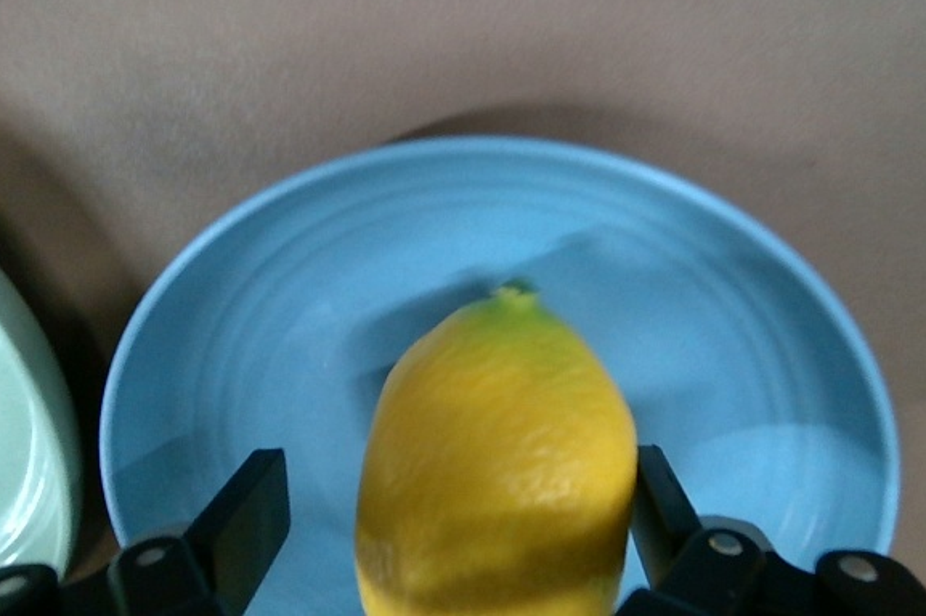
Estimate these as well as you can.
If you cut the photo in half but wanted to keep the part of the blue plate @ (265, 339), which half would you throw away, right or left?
right

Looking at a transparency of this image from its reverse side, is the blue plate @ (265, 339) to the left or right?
right

